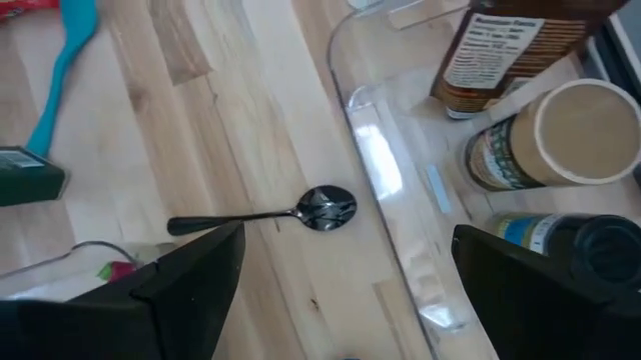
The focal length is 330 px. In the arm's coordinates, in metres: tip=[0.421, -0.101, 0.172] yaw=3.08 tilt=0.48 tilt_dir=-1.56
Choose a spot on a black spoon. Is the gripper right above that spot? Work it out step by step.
Black spoon: at (270, 216)
Going straight down, the gripper lands at: (340, 227)
Error right in the picture ≈ -0.062 m
Error up in the picture ≈ 0.009 m
Picture right, in the arm's axes = (cos(yaw), sin(yaw)) = (cos(3.08), sin(3.08)) = (-0.998, 0.062)
Picture up, in the arm's axes = (-sin(yaw), cos(yaw)) = (-0.062, -0.998)
Move = error right · picture right + error up · picture up = -0.062 · (-0.998, 0.062) + 0.009 · (-0.062, -0.998) = (0.061, -0.013) m
New position = tip + move = (0.421, -0.101) + (0.061, -0.013) = (0.482, -0.114) m
Distance to move = √(0.061² + (-0.013)²) = 0.062 m
Lined up (within 0.02 m)? 0.062 ≥ 0.02, so no
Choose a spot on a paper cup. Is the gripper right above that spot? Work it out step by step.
Paper cup: at (561, 135)
Going straight down, the gripper lands at: (340, 227)
Error right in the picture ≈ 0.117 m
Error up in the picture ≈ 0.051 m
Picture right, in the arm's axes = (cos(yaw), sin(yaw)) = (cos(3.08), sin(3.08)) = (-0.998, 0.062)
Picture up, in the arm's axes = (-sin(yaw), cos(yaw)) = (-0.062, -0.998)
Move = error right · picture right + error up · picture up = 0.117 · (-0.998, 0.062) + 0.051 · (-0.062, -0.998) = (-0.120, -0.044) m
New position = tip + move = (0.421, -0.101) + (-0.120, -0.044) = (0.301, -0.145) m
Distance to move = √((-0.120)² + (-0.044)²) = 0.128 m
Lined up (within 0.02 m)? 0.128 ≥ 0.02, so no
